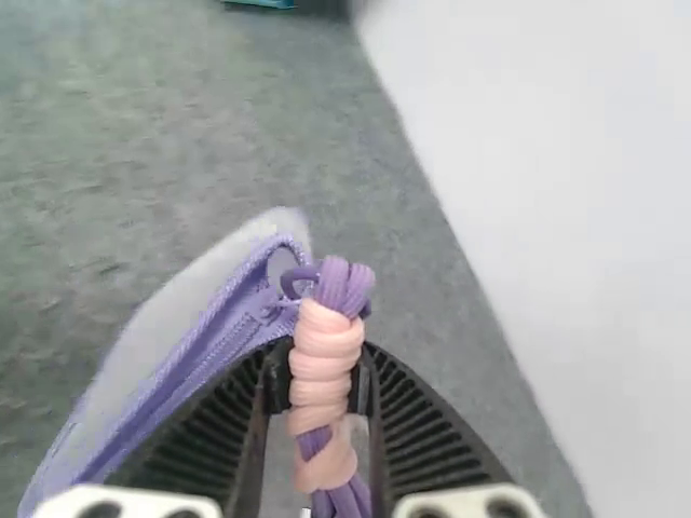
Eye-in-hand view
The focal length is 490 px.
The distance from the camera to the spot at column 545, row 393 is 48.0 centimeters.
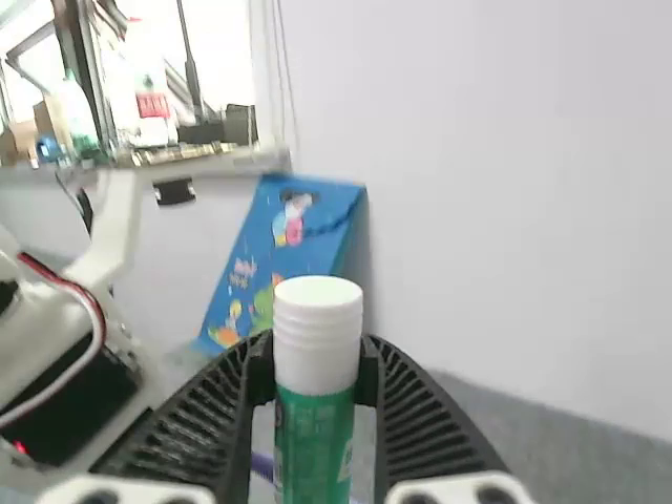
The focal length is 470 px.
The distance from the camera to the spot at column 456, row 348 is 54.9 centimeters.
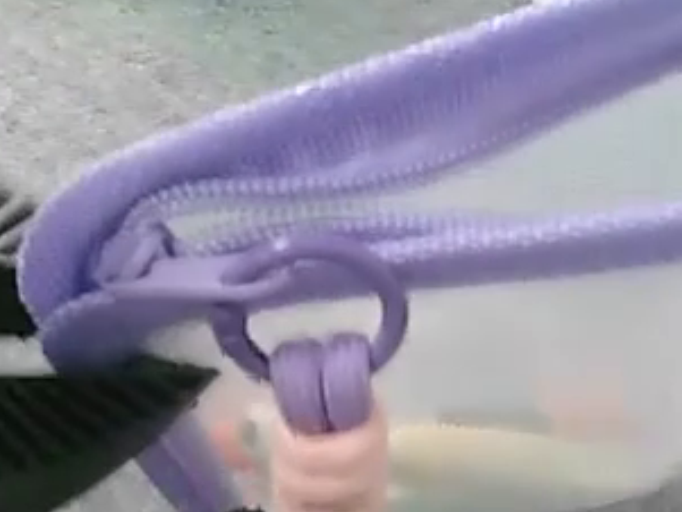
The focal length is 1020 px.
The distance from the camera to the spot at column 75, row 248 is 12.8 centimeters.
